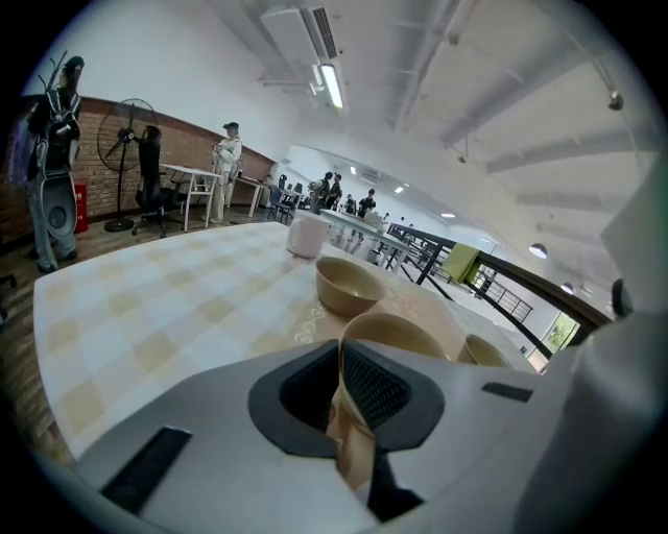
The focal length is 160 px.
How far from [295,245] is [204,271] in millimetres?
184

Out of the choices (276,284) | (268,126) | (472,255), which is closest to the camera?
(276,284)

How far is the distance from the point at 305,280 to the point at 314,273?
3.6 cm

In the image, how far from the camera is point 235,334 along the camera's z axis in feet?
0.41

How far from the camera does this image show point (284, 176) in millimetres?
3868

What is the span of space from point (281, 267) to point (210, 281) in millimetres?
120

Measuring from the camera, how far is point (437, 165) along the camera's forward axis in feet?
10.61

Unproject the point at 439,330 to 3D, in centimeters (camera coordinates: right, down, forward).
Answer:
(21.4, 13.5, 27.9)

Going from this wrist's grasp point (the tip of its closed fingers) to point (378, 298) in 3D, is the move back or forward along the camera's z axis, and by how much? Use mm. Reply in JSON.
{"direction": "forward", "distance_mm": 108}

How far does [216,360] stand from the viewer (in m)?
0.10

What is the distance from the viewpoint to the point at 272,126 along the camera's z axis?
2.80m

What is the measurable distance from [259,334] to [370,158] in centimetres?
450.0

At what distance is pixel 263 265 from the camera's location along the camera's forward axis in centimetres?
24.8

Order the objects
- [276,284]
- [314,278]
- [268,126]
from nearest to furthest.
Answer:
[276,284], [314,278], [268,126]

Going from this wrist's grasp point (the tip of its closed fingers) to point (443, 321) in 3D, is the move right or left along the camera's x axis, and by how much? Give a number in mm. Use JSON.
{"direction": "right", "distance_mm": 245}

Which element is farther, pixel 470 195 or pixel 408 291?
pixel 470 195

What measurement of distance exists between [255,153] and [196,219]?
2.16 metres

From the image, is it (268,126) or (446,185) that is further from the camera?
(446,185)

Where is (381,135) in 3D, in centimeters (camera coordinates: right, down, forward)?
(114.5, -332.2, 326.1)

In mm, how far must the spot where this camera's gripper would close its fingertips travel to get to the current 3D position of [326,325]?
80

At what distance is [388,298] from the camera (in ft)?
1.06

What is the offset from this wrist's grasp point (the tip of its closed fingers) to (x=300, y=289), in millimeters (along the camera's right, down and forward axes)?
(-62, -17, 121)

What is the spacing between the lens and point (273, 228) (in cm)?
44.2

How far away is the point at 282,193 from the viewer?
12.036 ft

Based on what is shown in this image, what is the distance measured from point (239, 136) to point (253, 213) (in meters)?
1.71

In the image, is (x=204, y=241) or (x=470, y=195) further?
(x=470, y=195)

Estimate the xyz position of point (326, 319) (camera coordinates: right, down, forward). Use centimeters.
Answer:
(-1.3, 7.0, 19.4)
